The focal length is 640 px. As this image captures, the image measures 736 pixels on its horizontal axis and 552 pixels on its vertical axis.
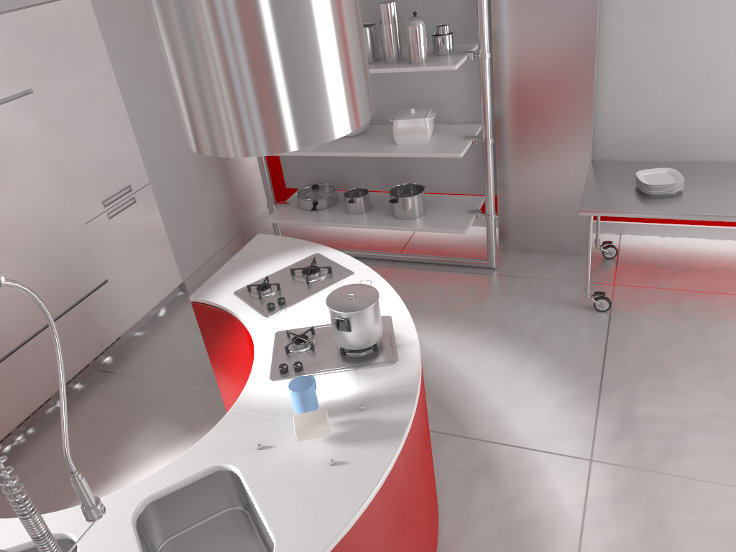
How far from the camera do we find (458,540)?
2.58m

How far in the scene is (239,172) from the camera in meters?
5.14

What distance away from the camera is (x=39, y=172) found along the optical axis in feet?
11.3

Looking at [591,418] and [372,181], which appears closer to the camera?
[591,418]

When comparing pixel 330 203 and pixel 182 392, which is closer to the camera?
pixel 182 392

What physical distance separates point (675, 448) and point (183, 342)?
113 inches

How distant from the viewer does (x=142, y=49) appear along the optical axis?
405cm

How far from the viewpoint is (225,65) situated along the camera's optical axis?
5.85 ft

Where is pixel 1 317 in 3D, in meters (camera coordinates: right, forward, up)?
(-1.90, 3.30, -0.21)

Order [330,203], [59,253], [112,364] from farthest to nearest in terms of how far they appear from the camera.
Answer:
[330,203], [112,364], [59,253]

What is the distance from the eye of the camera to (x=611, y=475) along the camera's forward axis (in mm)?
2758

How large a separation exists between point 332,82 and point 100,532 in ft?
4.69

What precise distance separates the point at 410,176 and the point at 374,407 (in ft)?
9.27

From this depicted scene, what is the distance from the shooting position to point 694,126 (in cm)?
374

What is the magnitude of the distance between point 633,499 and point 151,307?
315 centimetres

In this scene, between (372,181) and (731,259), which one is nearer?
(731,259)

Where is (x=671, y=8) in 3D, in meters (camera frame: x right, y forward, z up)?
(1.66, 3.48, 1.46)

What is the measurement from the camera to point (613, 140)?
3951 mm

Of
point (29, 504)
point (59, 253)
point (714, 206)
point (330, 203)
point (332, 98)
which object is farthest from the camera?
point (330, 203)

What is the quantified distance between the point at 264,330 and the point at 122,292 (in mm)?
1955

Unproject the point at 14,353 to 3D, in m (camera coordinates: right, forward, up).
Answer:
(-1.88, 3.39, -0.41)

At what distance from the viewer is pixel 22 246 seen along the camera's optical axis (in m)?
3.38

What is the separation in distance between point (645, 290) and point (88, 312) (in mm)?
3386
